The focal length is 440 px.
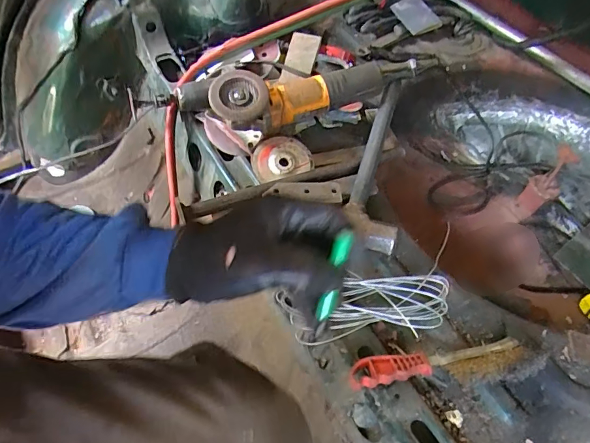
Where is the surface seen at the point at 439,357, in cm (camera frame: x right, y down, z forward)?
(17.2, 16.1, 52.3)

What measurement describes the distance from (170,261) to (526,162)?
856 millimetres

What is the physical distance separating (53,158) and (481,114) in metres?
0.96

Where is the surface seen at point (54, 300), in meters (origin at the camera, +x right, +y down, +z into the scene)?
(-0.176, 0.058, 0.322)

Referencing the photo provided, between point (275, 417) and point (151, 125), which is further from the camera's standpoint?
point (151, 125)

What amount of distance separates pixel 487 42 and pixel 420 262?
0.63m

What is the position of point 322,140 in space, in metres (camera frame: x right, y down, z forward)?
(0.048, -0.140, 0.762)

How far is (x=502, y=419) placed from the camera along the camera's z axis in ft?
1.64

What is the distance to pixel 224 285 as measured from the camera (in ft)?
1.02

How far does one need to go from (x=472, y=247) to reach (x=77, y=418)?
0.72 meters

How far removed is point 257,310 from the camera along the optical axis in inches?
26.48

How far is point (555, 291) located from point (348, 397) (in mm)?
466

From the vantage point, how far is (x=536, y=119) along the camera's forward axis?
1.00 m

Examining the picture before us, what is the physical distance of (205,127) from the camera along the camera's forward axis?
0.74 m

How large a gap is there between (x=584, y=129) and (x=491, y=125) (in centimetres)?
19.2

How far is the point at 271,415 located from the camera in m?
0.31

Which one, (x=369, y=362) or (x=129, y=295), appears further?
(x=369, y=362)

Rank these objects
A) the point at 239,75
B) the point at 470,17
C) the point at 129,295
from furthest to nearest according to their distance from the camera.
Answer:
the point at 470,17, the point at 239,75, the point at 129,295

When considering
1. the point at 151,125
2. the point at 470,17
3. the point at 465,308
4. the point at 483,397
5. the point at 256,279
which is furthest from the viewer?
the point at 470,17

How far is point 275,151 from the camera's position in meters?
0.70

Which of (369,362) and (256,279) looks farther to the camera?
(369,362)

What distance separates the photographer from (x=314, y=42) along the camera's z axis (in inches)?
31.28

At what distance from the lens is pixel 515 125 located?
40.45 inches
